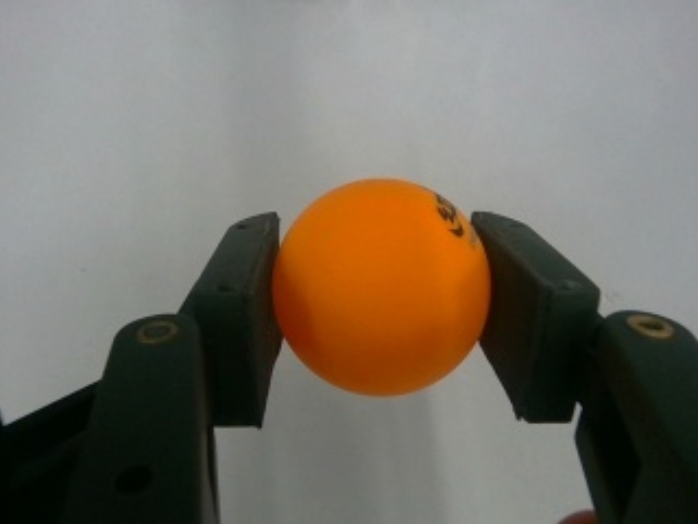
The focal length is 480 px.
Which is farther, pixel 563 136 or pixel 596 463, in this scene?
pixel 563 136

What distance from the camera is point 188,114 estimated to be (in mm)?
175

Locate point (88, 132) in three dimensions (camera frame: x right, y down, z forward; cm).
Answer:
(-9.9, -4.9, 17.7)

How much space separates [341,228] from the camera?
0.084m

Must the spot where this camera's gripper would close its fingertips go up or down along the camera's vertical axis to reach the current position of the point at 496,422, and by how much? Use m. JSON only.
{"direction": "down", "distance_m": 0.046}

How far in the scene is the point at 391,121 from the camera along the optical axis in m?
0.169

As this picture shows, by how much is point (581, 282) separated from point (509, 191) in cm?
9.4

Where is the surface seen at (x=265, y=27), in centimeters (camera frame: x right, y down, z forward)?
(-3.2, -8.8, 17.7)

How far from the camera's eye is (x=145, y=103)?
177 mm

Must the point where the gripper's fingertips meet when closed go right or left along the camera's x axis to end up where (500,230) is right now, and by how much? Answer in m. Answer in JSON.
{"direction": "right", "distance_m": 0.024}

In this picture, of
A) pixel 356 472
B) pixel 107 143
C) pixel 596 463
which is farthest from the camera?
pixel 107 143

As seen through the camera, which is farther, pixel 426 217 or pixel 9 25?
pixel 9 25

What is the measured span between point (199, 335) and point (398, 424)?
102mm

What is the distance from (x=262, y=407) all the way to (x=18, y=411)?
13.4cm

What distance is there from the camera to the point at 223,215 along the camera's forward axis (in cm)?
16.9

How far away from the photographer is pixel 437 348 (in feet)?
0.271

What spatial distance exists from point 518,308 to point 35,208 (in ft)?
0.577

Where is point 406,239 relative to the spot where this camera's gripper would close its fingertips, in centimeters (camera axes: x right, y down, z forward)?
(0.3, -1.0, -3.1)

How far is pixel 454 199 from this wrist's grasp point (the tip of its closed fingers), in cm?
6.6

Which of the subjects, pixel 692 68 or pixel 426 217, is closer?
pixel 426 217

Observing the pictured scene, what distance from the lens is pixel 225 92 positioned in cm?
17.5

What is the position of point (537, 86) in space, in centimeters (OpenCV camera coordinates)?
(6.7, -6.2, 16.8)

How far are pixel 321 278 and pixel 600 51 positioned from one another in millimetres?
148

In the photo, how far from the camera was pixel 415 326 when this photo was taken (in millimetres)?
80

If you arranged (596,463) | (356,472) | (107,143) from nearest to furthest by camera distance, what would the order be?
(596,463)
(356,472)
(107,143)

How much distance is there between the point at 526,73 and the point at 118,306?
16.8 cm

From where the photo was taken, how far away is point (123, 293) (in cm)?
16.9
